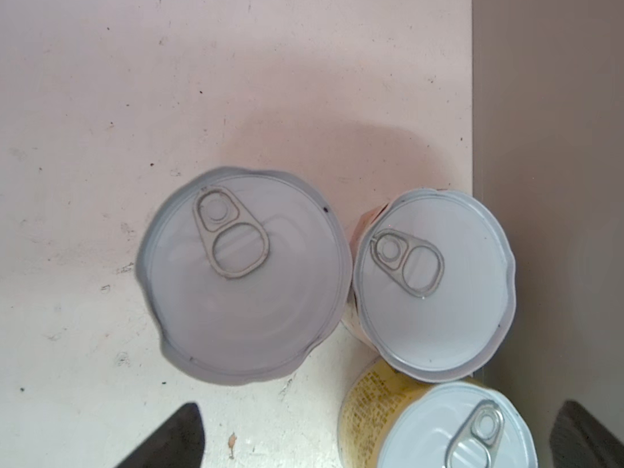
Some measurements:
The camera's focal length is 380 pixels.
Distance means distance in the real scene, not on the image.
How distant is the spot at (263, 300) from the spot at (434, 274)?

Approx. 2.7 inches.

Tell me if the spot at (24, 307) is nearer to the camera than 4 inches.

No.

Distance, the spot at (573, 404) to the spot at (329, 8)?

Approx. 8.7 inches.

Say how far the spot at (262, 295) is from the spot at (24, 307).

Approx. 4.6 inches.

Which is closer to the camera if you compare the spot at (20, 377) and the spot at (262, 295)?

The spot at (262, 295).

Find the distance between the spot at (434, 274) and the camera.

Approx. 6.2 inches.

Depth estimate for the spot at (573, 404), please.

Approx. 3.3 inches.

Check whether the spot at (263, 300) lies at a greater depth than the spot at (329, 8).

No.

